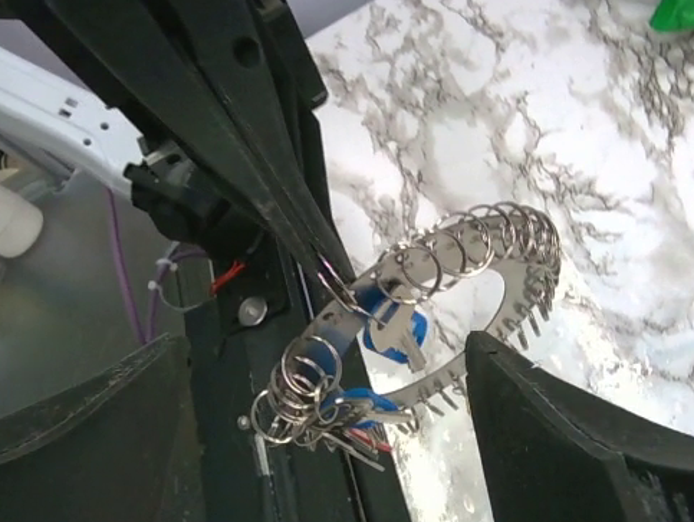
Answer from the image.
dist the surface at (x=615, y=281) to the keys near (x=387, y=332)?
Answer: ~0.264 meters.
Estimate the real-world distance between the surface at (x=371, y=209) and the surface at (x=305, y=206).
Answer: ~0.347 meters.
When you look at this picture and think about how far things are from the camera, which would you say is nearer, the keys near (x=387, y=332) or the surface at (x=29, y=371)?
Answer: The keys near (x=387, y=332).
